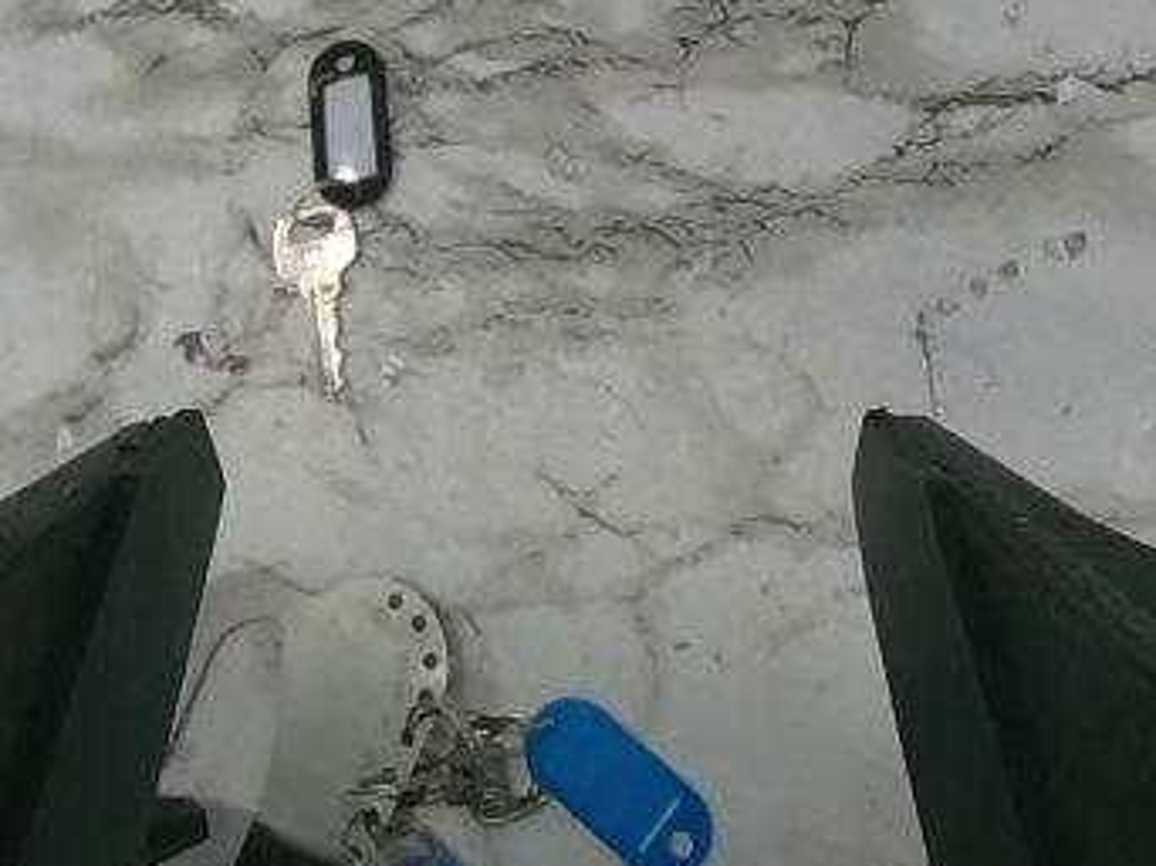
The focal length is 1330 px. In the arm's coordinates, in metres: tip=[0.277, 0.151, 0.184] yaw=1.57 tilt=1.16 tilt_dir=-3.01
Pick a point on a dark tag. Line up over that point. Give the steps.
Dark tag: at (349, 123)
Where the gripper would land: (778, 548)
Offset right in the picture ~ -0.108 m
Offset up in the picture ~ 0.116 m
Picture right, in the arm's axes = (cos(yaw), sin(yaw)) = (cos(1.57), sin(1.57)) = (0.001, 1.000)
Picture up, in the arm's axes = (-sin(yaw), cos(yaw)) = (-1.000, 0.001)
Move = offset right * picture right + offset up * picture up = -0.108 * (0.001, 1.000) + 0.116 * (-1.000, 0.001) = (-0.116, -0.108) m
New position = tip + move = (0.277, 0.151) + (-0.116, -0.108) = (0.161, 0.043) m
Length of the move = sqrt((-0.116)**2 + (-0.108)**2) = 0.158 m
Lined up before the move (within 0.02 m)? 0.158 >= 0.02, so no
